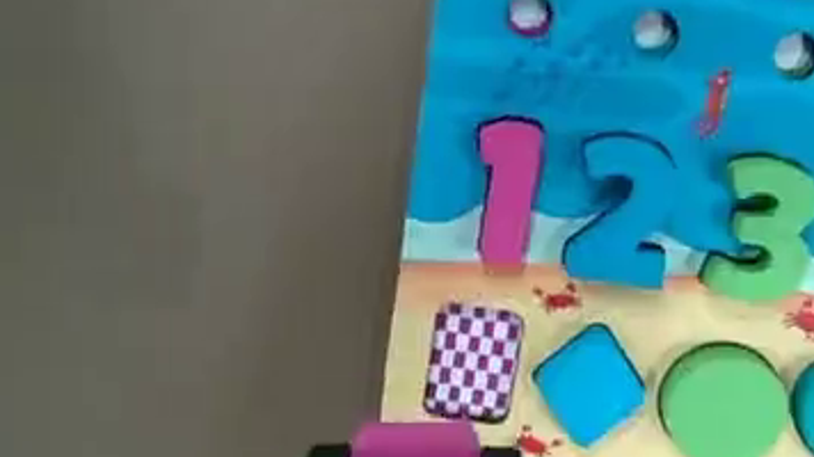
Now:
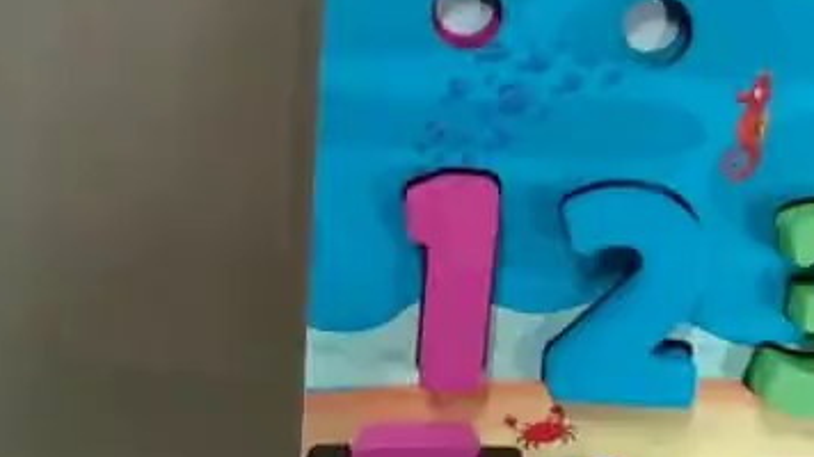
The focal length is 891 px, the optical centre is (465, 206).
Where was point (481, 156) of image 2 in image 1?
[531, 109]
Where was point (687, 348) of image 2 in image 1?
[660, 249]
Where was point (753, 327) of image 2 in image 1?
[707, 239]
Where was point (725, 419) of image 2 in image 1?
[684, 301]
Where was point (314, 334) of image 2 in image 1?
[410, 222]
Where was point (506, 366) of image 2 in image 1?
[538, 253]
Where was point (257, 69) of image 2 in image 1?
[386, 41]
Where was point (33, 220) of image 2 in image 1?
[226, 133]
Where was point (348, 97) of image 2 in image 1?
[447, 64]
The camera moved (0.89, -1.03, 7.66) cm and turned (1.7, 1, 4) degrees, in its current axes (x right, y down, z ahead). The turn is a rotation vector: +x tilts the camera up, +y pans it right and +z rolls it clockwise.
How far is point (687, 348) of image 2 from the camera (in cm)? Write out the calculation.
Same point in image 1: (660, 249)
Lens distortion: small
Without the rotation = (660, 249) rotated by (-1.7, -1, -4) degrees = (648, 262)
Disparity in y = 262 − 348 = -86 px
Pixels from centre = 262 − 206 = 56 px
Depth = (focal length × move down − pixels from centre × move ahead) ÷ disparity = (891 × (-1.03) − 56 × 7.66) ÷ (-86) = (-917.73 − 428.96) ÷ (-86) = -1346.69 ÷ (-86) = 15.7 cm
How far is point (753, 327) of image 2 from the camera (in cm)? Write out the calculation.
Same point in image 1: (707, 239)
Lens distortion: small
Without the rotation = (707, 239) rotated by (-1.7, -1, -4) degrees = (693, 249)
Disparity in y = 249 − 327 = -78 px
Pixels from centre = 249 − 206 = 43 px
Depth = (focal length × move down − pixels from centre × move ahead) ÷ disparity = (891 × (-1.03) − 43 × 7.66) ÷ (-78) = (-917.73 − 329.38) ÷ (-78) = -1247.11 ÷ (-78) = 16.0 cm
